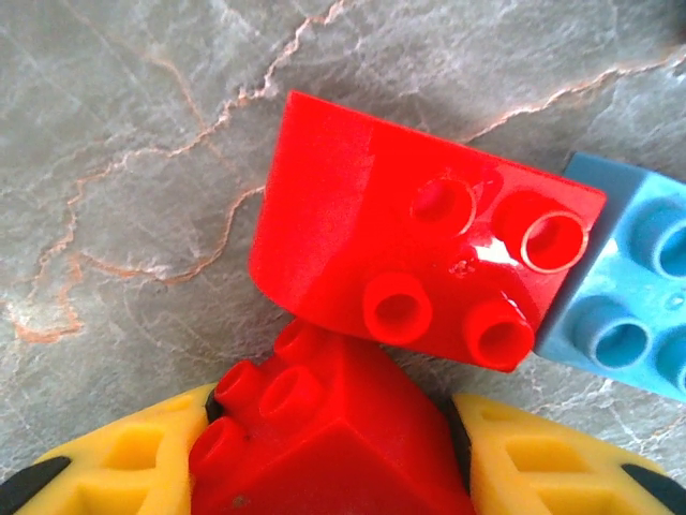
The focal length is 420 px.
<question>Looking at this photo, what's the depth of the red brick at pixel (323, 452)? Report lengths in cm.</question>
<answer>5.8 cm.</answer>
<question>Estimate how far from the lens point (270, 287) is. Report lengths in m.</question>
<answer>0.069 m.</answer>
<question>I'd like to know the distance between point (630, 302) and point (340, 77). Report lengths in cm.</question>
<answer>5.8 cm.</answer>
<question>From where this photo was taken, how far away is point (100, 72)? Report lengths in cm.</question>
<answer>6.8 cm.</answer>
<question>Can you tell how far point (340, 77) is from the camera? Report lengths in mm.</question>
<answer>69 mm.</answer>
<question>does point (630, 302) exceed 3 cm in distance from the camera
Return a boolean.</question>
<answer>True</answer>
